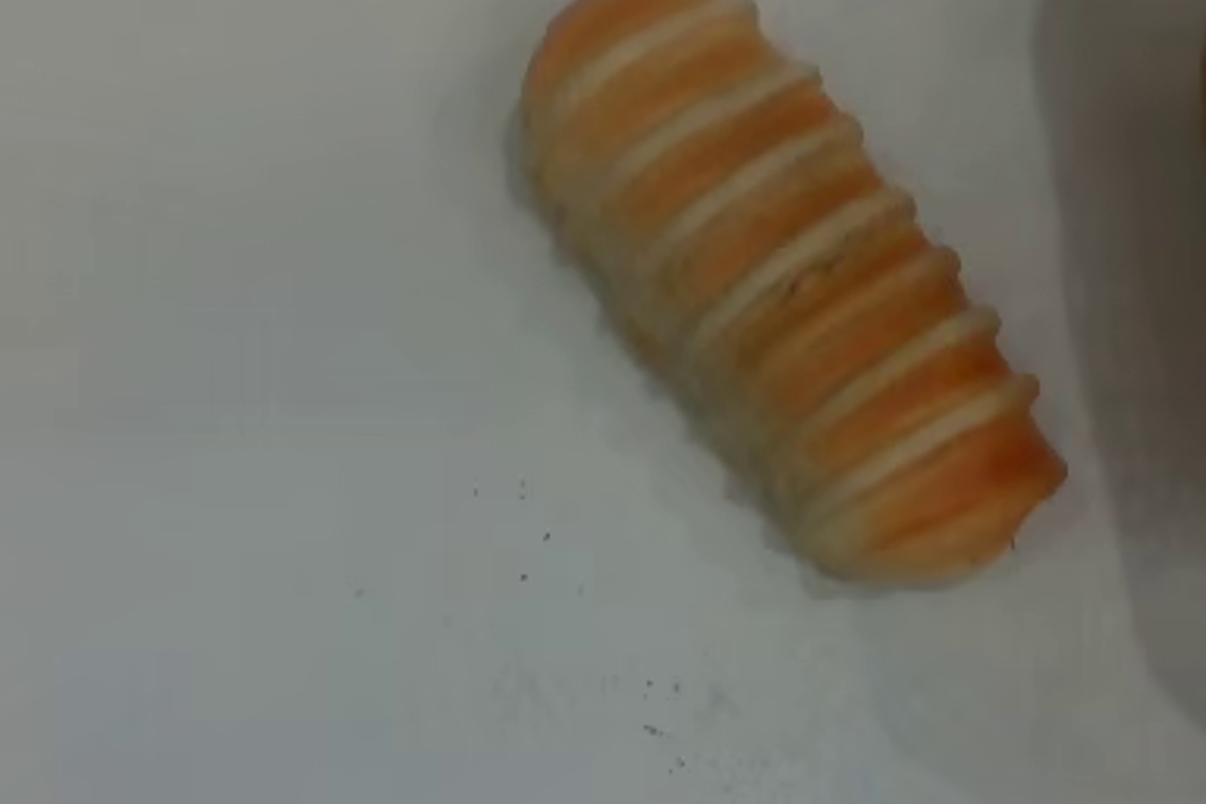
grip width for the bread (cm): 6.4
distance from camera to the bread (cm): 38.6
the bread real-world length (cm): 14.5
